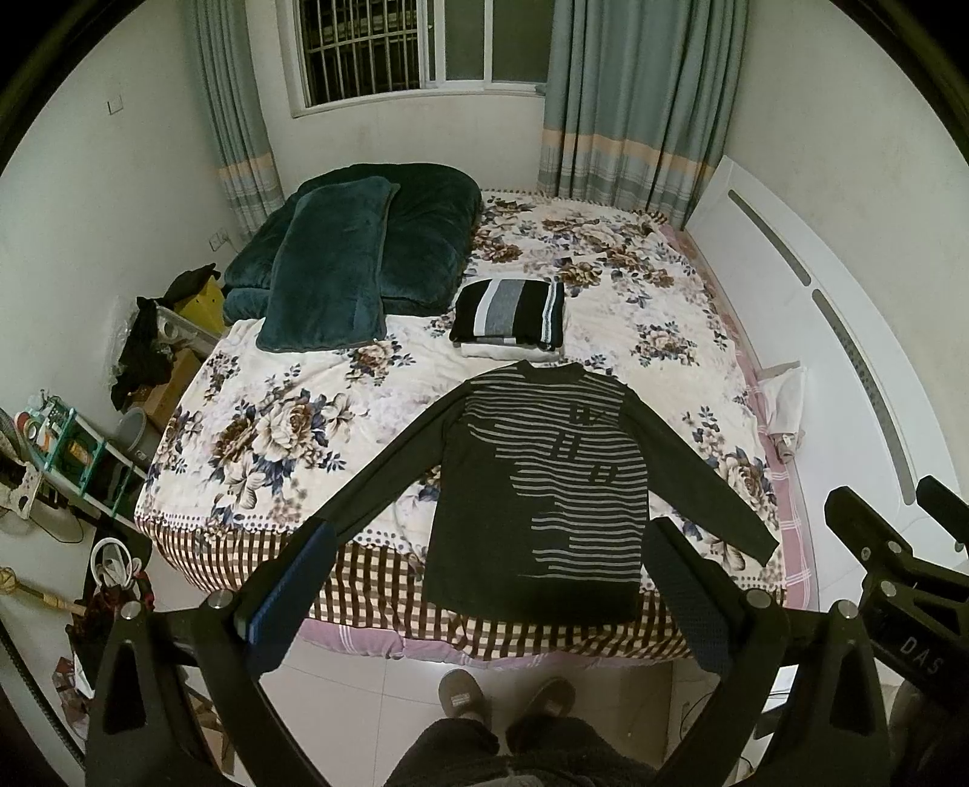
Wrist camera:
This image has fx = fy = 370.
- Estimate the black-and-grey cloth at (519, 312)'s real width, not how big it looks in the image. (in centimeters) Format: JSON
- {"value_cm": 27.9}
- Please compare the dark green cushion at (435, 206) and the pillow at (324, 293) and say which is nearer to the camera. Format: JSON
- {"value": "pillow"}
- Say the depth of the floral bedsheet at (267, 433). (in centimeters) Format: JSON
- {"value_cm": 79.8}
